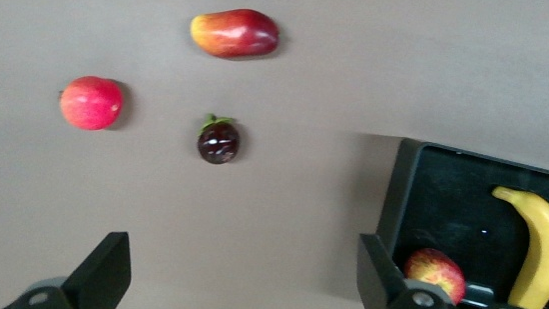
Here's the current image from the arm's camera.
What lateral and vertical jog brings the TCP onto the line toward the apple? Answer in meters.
0.230 m right and 0.186 m down to line up with the apple.

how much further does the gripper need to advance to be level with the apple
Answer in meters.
Looks like 0.327 m.

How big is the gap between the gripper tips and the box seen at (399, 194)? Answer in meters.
About 0.372 m from the box.

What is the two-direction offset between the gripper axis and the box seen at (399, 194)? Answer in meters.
To center the box seen at (399, 194) on the tool axis, the gripper moves 0.177 m right and 0.076 m down.

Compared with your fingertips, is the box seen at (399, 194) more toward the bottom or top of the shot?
The box seen at (399, 194) is nearer the top of the shot than the fingertips.

